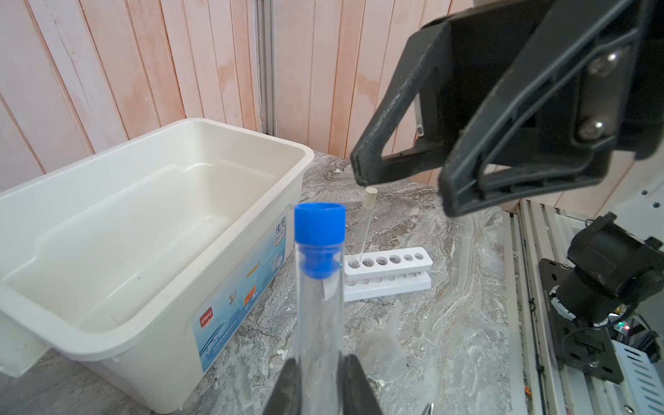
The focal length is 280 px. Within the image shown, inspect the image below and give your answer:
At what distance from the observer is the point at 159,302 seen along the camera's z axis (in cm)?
18.9

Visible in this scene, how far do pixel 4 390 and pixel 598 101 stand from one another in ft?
1.724

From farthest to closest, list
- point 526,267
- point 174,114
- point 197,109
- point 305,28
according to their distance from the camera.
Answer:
point 305,28, point 197,109, point 174,114, point 526,267

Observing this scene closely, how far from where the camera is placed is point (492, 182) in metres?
0.105

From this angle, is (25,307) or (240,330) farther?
(240,330)

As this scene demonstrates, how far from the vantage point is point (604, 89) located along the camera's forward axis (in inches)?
4.12

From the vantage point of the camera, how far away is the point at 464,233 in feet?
1.887

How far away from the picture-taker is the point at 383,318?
1.315 feet

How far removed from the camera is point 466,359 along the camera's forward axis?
1.205 ft

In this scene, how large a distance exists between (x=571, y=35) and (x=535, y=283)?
491mm

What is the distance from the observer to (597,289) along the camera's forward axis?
379 millimetres

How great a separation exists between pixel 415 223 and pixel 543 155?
0.474 m

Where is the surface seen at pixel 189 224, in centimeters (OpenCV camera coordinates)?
(-25.4, 2.8, 48.4)

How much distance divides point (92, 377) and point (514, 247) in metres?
0.684

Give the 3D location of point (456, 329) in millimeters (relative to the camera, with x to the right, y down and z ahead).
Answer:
(174, 161, 401)

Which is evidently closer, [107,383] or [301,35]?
[107,383]

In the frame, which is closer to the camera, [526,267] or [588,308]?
[588,308]

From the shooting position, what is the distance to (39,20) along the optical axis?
1.235 feet

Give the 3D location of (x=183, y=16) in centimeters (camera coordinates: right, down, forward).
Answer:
(-30.6, -36.6, 56.6)

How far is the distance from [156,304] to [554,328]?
49.4 centimetres

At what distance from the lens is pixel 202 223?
502 millimetres

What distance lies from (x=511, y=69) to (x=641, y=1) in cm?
4.3

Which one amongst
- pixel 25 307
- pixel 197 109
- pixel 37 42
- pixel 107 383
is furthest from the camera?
pixel 197 109
